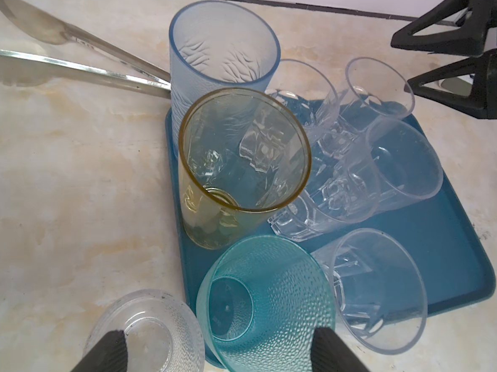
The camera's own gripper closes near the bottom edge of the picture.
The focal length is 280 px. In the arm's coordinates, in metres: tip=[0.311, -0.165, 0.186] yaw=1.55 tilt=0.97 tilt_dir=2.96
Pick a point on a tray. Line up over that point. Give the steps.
Tray: pixel (448, 253)
Going straight down, the gripper lands at: (180, 346)
Error right in the image ≈ 0.338 m
Error up in the image ≈ 0.094 m
Image right, in the arm's axes = (cos(yaw), sin(yaw)) = (cos(1.55), sin(1.55)) = (0.021, 1.000)
Image up, in the arm's axes = (-sin(yaw), cos(yaw)) = (-1.000, 0.021)
Move = error right × image right + error up × image up = 0.338 × (0.021, 1.000) + 0.094 × (-1.000, 0.021) = (-0.087, 0.340) m
Target = tip + move = (0.311, -0.165) + (-0.087, 0.340) = (0.224, 0.175) m
Length of the move = √((-0.087)² + 0.340²) = 0.351 m
Already lined up (within 0.02 m)? 0.351 ≥ 0.02, so no
